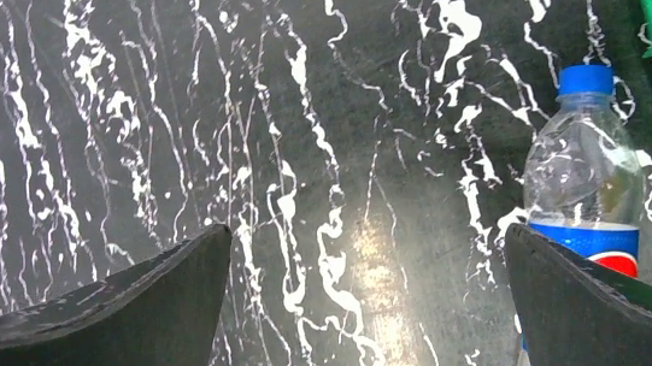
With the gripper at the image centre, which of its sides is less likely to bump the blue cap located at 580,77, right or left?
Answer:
left
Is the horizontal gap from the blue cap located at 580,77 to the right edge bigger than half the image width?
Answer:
no
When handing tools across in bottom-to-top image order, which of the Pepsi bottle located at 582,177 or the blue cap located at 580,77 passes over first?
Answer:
the Pepsi bottle
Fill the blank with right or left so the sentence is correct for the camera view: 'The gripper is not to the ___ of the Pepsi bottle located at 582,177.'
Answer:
right
